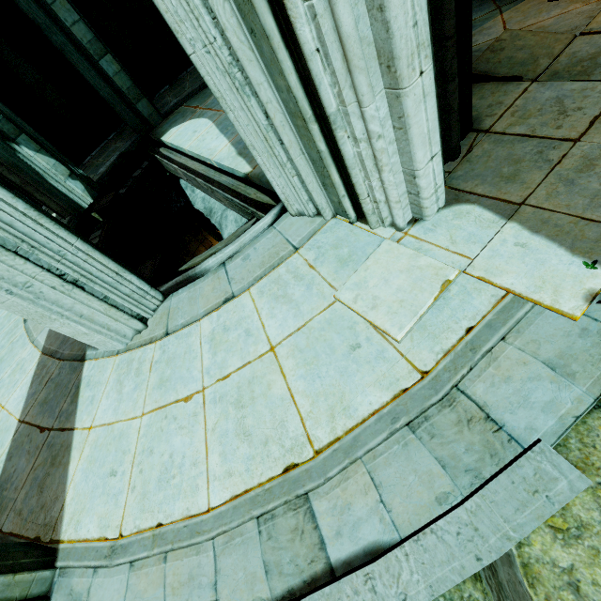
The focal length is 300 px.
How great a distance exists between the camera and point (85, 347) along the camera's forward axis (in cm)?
455

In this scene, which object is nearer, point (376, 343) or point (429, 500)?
point (429, 500)

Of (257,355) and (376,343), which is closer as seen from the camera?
(376,343)

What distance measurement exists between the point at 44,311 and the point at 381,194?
3797mm

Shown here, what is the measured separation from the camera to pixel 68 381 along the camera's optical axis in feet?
14.1

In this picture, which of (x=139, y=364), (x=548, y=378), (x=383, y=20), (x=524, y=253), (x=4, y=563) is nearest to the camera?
(x=383, y=20)

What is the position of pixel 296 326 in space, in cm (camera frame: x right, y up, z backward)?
(-4, -26, -300)

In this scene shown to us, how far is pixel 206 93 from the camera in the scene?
29.8 ft

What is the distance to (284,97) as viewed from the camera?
250cm

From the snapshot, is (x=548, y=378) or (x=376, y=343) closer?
(x=548, y=378)

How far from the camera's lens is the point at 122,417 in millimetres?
3436

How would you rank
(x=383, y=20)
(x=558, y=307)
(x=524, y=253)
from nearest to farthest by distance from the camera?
(x=383, y=20)
(x=558, y=307)
(x=524, y=253)

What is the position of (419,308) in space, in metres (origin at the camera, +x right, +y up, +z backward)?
(0.97, -0.07, -2.45)

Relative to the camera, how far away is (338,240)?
3350 millimetres

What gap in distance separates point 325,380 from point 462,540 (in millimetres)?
1304

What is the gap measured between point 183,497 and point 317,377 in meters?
1.56

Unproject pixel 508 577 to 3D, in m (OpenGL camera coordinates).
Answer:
(1.23, -1.65, -1.78)

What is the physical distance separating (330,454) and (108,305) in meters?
3.13

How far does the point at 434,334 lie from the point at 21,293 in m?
4.07

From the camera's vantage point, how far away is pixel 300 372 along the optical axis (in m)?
2.71

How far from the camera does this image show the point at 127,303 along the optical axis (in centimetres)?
388

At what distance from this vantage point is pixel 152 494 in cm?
275

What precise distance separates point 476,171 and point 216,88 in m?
2.60
